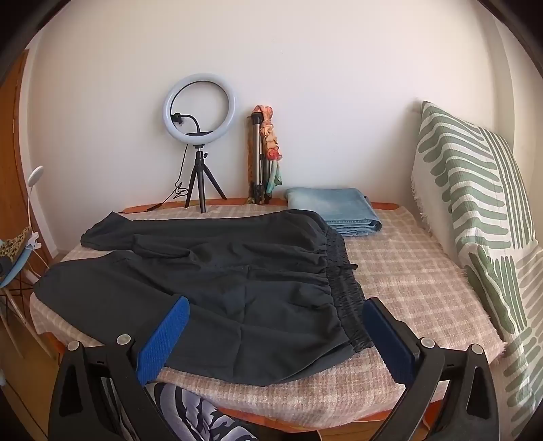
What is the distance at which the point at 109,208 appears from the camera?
2.644ft

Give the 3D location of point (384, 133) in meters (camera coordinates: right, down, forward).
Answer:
(0.380, -0.350, 0.585)

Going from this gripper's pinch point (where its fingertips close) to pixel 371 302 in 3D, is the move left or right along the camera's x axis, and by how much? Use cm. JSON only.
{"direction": "right", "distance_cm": 4.8}

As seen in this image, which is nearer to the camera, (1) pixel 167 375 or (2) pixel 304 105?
(1) pixel 167 375

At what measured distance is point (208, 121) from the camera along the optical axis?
59.9 cm

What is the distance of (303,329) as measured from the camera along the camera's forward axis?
27.5cm

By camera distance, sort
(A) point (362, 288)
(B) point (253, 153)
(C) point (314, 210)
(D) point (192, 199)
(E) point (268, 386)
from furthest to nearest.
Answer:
(D) point (192, 199) → (B) point (253, 153) → (C) point (314, 210) → (A) point (362, 288) → (E) point (268, 386)

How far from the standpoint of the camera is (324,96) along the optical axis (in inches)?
21.52

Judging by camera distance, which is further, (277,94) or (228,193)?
(228,193)

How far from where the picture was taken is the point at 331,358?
221mm

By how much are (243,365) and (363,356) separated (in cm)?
16.2

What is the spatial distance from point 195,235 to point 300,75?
22.66 inches

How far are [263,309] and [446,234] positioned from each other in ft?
1.769

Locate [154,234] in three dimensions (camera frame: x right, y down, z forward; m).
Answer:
(-0.327, -0.002, 0.505)

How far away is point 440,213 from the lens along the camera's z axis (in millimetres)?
474

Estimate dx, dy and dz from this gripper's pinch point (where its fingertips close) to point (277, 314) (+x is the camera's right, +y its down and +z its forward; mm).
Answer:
(4, 84, 171)

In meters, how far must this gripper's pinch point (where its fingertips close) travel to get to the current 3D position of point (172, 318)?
0.066

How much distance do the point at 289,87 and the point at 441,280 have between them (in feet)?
2.216

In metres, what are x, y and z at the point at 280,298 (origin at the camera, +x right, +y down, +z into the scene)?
(0.009, 0.101, 0.321)

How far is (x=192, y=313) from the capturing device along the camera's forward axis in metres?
0.289

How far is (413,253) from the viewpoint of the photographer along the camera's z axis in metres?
0.426

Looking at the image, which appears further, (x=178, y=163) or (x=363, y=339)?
(x=178, y=163)

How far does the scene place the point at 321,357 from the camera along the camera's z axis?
0.225 meters

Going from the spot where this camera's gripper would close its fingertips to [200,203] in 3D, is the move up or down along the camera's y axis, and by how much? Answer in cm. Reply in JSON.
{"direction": "up", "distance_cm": 13.7}

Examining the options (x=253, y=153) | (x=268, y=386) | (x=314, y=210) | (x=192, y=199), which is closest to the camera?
(x=268, y=386)

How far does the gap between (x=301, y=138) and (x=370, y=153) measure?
9.66 inches

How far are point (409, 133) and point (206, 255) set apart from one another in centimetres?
75.7
